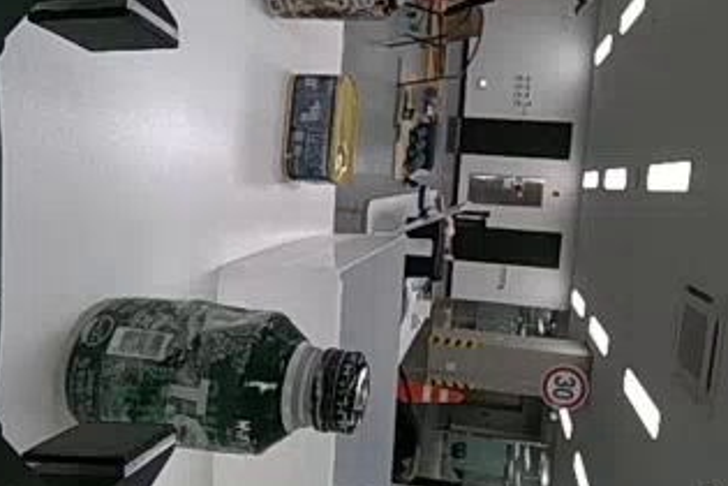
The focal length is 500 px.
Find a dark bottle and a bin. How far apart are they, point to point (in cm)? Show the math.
Dark bottle: at (190, 371), depth ≈ 21.8 cm
Bin: at (278, 295), depth ≈ 34.8 cm
Difference across the image ≈ 1.8 cm
Depth difference = 34.8 - 21.8 = 13.0 cm
Straight-line distance = √(difference across the image² + depth difference²) = √(1.8² + 13.0²) = 13.1 cm
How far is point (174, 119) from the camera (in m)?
0.303
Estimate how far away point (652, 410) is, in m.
5.075
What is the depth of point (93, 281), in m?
0.248
